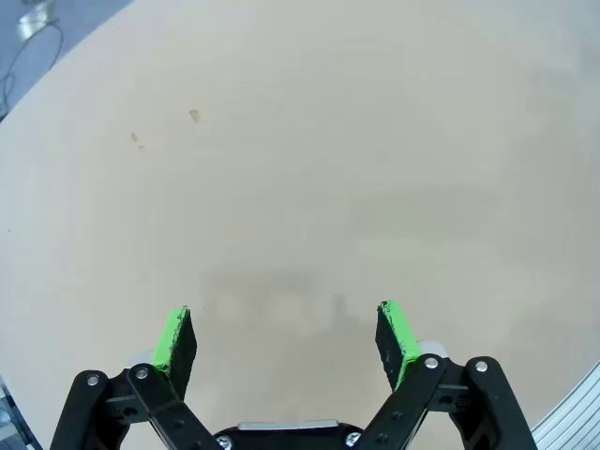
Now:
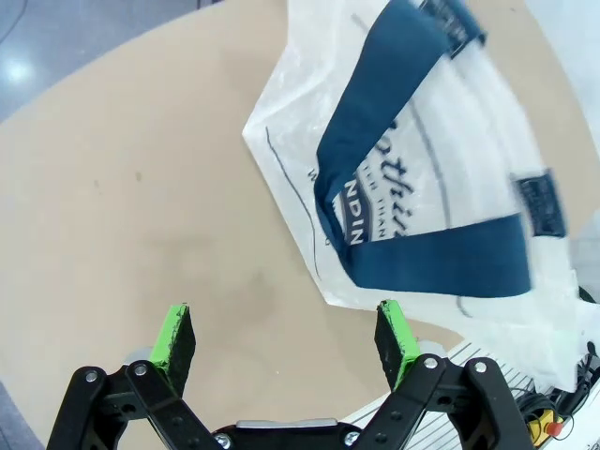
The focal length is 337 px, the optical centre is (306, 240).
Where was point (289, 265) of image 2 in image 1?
[425, 199]
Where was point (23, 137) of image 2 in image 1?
[41, 104]
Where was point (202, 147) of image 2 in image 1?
[269, 57]
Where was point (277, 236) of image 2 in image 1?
[400, 157]
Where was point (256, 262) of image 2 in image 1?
[374, 198]
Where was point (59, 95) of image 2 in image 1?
[81, 49]
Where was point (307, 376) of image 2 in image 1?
hidden
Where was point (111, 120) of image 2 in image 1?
[144, 55]
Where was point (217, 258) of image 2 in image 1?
[312, 199]
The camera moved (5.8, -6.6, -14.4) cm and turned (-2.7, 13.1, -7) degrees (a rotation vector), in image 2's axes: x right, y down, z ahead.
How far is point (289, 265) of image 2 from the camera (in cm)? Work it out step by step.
In image 1: (425, 199)
Lens distortion: small
With the camera's turn undone = (425, 199) rotated by (2.7, -13.1, 7) degrees = (349, 195)
Shift in y = 195 - 265 = -70 px
Pixels from centre = 195 - 240 = -45 px
Depth = (focal length * move down - pixels from centre * move ahead) / shift = (337 * (-6.6) - (-45) * (-14.4)) / (-70) = (-2224.2 - 648) / (-70) = -2872.2 / (-70) = 41.0 cm
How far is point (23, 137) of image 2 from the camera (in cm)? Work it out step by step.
In image 1: (41, 104)
Lens distortion: too large to triangulate
Estimated depth ≈ 35.2 cm
